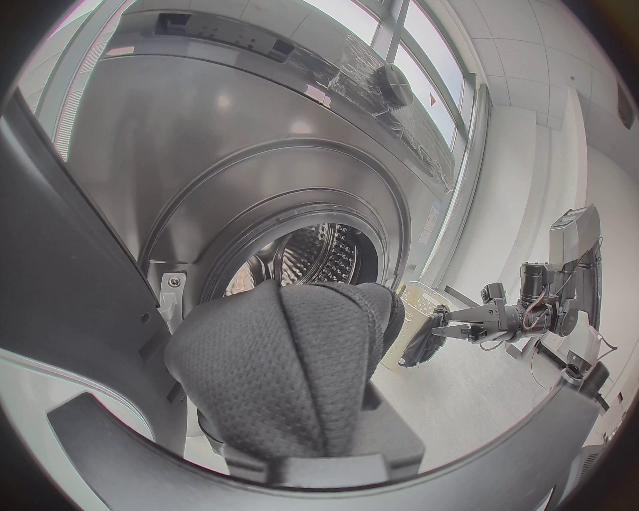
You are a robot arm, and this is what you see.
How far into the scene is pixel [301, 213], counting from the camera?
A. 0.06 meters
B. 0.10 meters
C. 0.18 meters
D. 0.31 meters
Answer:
C
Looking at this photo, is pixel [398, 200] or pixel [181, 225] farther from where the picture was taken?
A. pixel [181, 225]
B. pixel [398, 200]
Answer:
B
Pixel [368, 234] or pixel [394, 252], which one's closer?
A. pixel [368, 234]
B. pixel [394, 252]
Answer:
A
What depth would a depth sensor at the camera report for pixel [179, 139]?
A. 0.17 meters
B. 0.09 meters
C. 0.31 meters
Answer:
B
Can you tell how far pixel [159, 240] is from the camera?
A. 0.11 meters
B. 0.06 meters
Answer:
A
